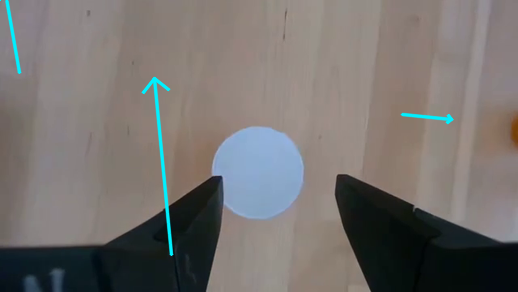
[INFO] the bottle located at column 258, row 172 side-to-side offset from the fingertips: Left by 1.1 cm.
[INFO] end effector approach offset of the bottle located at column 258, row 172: 1.7 cm.
